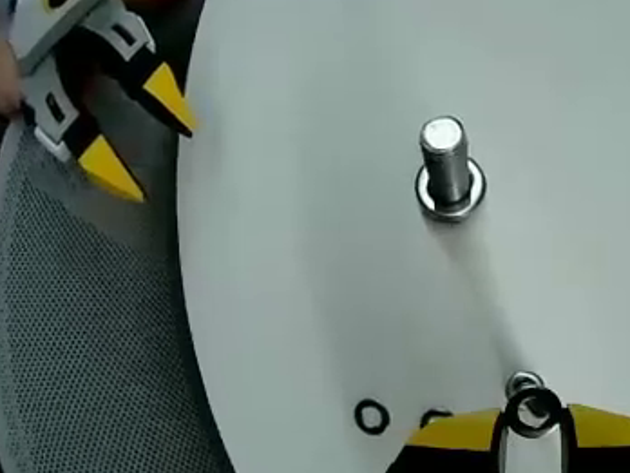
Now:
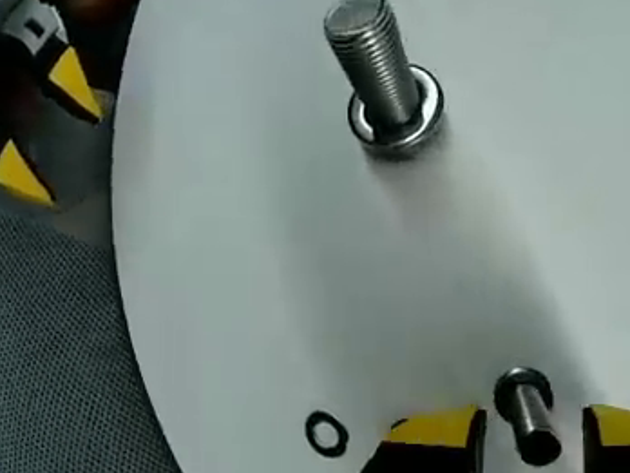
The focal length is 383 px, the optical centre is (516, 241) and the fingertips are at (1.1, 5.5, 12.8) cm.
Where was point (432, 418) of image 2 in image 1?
[458, 420]
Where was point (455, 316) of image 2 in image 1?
[481, 339]
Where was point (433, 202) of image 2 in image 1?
[473, 260]
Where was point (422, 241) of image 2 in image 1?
[463, 289]
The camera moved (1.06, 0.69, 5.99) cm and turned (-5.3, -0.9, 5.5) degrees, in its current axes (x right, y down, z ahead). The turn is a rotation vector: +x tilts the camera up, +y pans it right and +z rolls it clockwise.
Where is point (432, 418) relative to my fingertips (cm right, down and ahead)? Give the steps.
In image 1: (458, 420)
Lens distortion: too large to triangulate
Depth by eye ≈ 9.2 cm
Right of the camera ≈ -2.2 cm
Down from the camera ≈ 4.7 cm
Offset = (right, down, depth) - fingertips = (-2.2, 4.7, 9.2) - (1.1, 5.5, 12.8) = (-3.3, -0.8, -3.6) cm
If I closed now, would that point be between the fingertips? maybe
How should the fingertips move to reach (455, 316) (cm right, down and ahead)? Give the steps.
In image 1: (481, 339)
Lens distortion: small
Corrected for the turn = (481, 339) rotated by (5.3, 0.9, -5.5) degrees = (495, 305)
Disparity in x = 495 - 455 = 40 px
Pixels from centre = 495 - 516 = -21 px
Depth = (focal length * move right - pixels from centre * move ahead) / disparity = (383 * 1.06 - (-21) * 5.99) / 40 = (405.98 - (-125.79)) / 40 = 531.77 / 40 = 13.3 cm
Right of the camera = (x - centre x) * depth / focal length = (455 - 516) * 13.3 / 383 = -2.1 cm
Down from the camera = (y - centre y) * depth / focal length = (316 - 241) * 13.3 / 383 = 2.6 cm
Offset = (right, down, depth) - fingertips = (-2.1, 2.6, 13.3) - (1.1, 5.5, 12.8) = (-3.2, -2.9, 0.5) cm
If I closed now, would that point be between the fingertips? no
